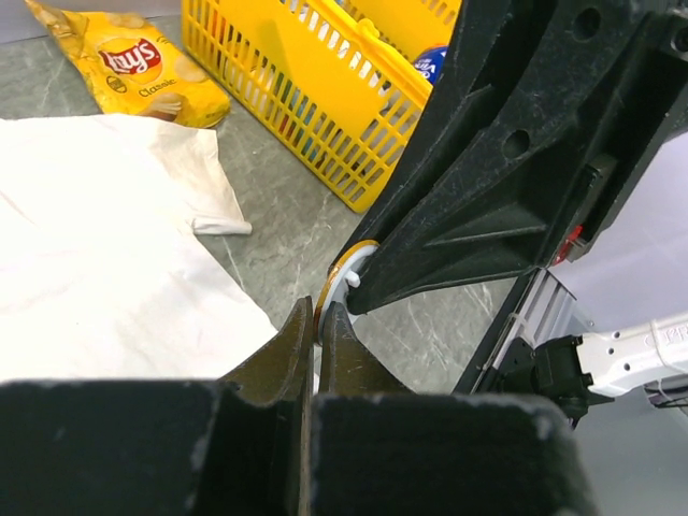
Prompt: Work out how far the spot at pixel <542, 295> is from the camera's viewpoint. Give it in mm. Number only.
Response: 750

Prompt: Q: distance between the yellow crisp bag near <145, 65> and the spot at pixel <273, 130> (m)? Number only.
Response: 0.188

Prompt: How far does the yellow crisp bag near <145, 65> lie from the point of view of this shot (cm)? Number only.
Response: 56.1

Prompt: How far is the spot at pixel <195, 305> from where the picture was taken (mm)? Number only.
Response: 460

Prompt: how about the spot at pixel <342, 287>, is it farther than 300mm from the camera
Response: no

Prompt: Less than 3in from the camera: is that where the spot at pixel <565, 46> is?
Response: no

